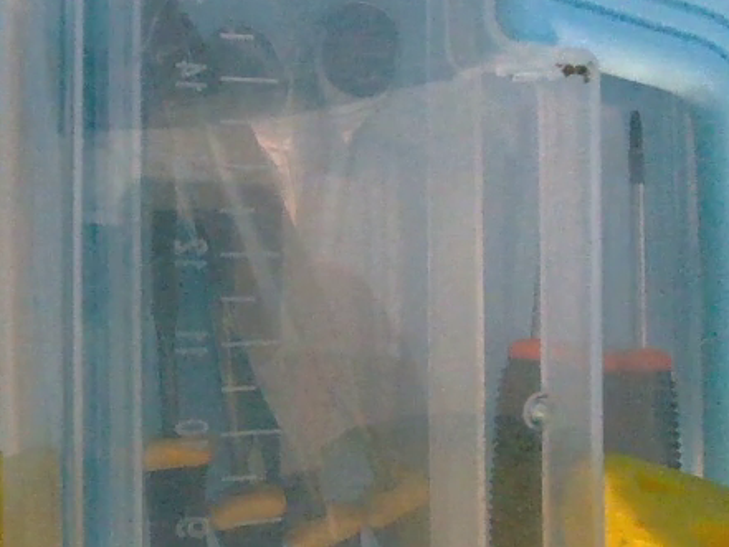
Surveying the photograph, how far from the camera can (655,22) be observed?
9.2cm

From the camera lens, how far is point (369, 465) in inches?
3.49

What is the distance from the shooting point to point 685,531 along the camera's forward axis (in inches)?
2.81

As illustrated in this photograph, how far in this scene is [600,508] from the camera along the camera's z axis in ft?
0.272

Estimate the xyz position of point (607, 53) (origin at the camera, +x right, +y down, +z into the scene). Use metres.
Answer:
(0.033, -0.030, 0.091)

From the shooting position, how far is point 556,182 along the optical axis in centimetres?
8.9

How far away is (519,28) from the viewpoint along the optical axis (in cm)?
8.7

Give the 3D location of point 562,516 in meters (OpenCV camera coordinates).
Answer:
(0.025, 0.031, 0.084)

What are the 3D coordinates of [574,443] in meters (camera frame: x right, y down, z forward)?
(0.027, 0.022, 0.085)

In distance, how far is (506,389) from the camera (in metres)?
0.087

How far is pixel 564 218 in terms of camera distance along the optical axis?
9.0 cm

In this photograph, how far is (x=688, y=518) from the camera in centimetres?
7.4
